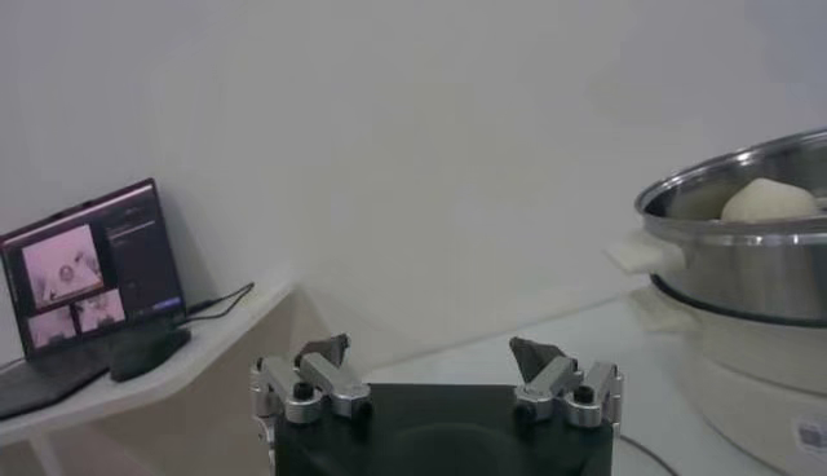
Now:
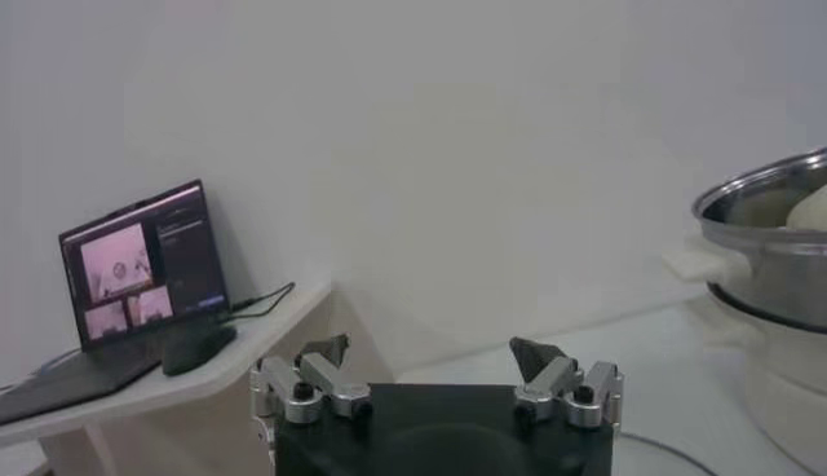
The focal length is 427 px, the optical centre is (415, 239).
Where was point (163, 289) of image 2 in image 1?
[114, 292]
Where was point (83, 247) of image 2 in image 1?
[25, 250]
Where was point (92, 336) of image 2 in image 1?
[36, 344]
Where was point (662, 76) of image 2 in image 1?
[612, 77]
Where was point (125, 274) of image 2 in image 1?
[73, 278]
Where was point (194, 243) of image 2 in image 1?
[148, 244]
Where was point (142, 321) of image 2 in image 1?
[92, 326]
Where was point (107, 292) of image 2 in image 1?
[53, 297]
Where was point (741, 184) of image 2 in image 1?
[679, 180]
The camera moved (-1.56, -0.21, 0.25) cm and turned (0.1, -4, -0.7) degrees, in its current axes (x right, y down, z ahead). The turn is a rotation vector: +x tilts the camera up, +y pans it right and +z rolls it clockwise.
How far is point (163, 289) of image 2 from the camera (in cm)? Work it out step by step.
In image 1: (114, 292)
Lens distortion: small
Without the rotation = (114, 292) rotated by (-0.1, 4, 0.7) degrees = (156, 287)
Shift in x = 156 − 163 = -7 px, too small to triangulate
Estimated depth ≈ 78.6 cm
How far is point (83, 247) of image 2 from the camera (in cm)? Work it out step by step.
In image 1: (25, 250)
Lens distortion: small
Without the rotation = (25, 250) rotated by (-0.1, 4, 0.7) degrees = (76, 246)
Shift in x = 76 − 83 = -7 px, too small to triangulate
Estimated depth ≈ 83.0 cm
